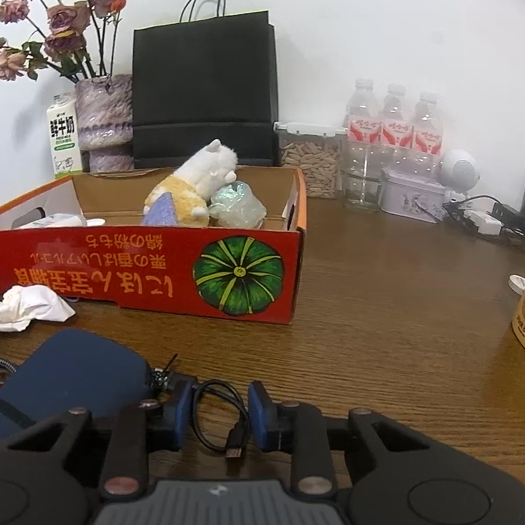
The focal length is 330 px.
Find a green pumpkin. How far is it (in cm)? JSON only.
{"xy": [237, 274], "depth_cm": 21.0}
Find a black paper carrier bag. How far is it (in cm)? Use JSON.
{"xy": [205, 78], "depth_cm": 44.2}
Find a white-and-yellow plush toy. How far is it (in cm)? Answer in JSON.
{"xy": [210, 168], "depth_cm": 33.2}
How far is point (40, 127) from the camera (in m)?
0.670
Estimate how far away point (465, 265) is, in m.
0.315
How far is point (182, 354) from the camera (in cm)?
20.8
